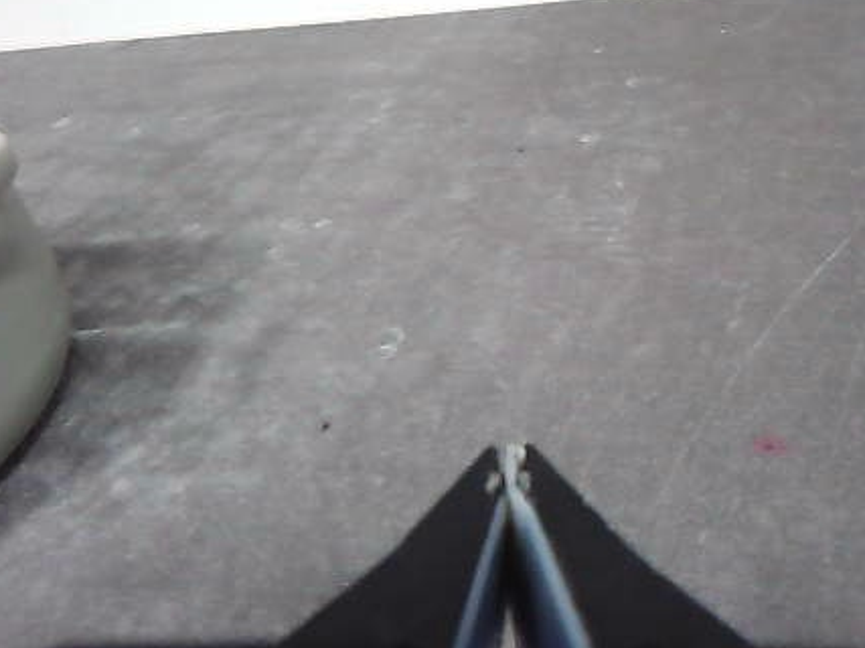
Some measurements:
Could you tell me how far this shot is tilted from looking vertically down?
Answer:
Roughly 56°.
